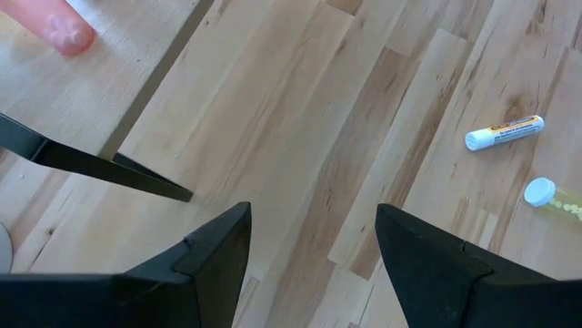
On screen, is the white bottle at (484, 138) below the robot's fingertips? No.
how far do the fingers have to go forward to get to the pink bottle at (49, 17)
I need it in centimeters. About 6.5cm.
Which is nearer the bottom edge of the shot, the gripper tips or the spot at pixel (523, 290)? The spot at pixel (523, 290).
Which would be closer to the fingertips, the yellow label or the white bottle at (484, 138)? The white bottle.
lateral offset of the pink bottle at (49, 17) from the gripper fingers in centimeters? 13.1cm left.
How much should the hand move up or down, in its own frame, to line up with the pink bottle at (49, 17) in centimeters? 7.5cm up.
